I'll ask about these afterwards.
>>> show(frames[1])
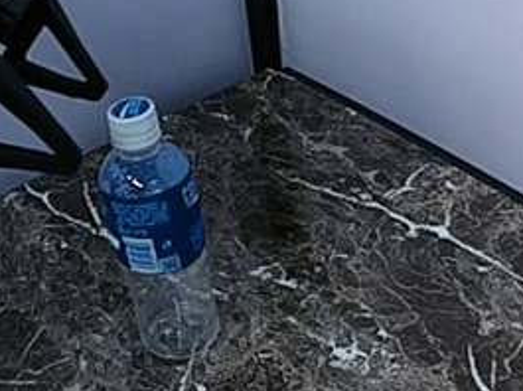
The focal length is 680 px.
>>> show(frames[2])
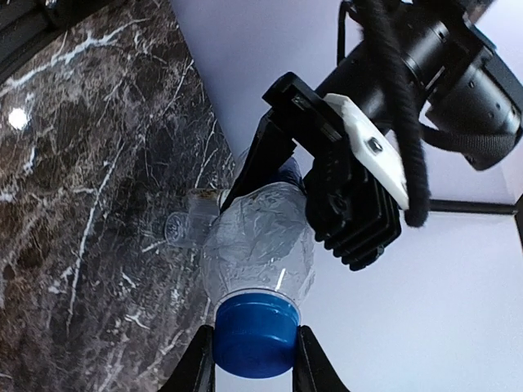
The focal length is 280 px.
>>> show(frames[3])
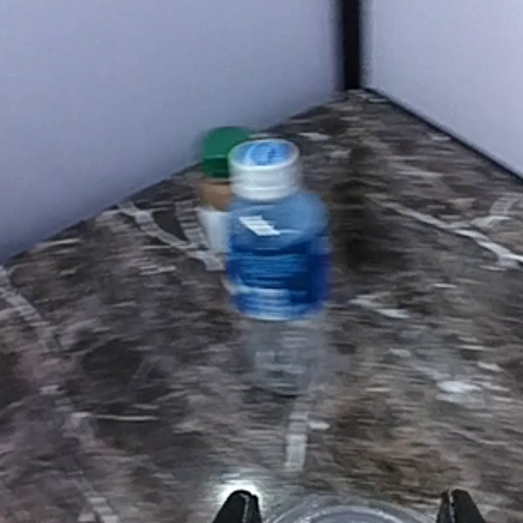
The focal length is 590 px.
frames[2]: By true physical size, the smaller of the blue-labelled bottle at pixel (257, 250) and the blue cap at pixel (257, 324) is the blue cap.
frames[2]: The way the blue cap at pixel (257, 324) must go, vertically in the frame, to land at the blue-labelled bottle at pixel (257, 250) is up.
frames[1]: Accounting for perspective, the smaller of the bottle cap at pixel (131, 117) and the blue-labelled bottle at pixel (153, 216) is the bottle cap.
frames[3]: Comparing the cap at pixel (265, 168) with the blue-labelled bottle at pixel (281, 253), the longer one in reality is the blue-labelled bottle.
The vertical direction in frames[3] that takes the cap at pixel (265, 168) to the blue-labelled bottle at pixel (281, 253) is down.
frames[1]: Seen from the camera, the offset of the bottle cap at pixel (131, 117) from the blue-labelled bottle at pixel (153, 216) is 1.2 centimetres to the left, 6.0 centimetres up and 1.8 centimetres back.
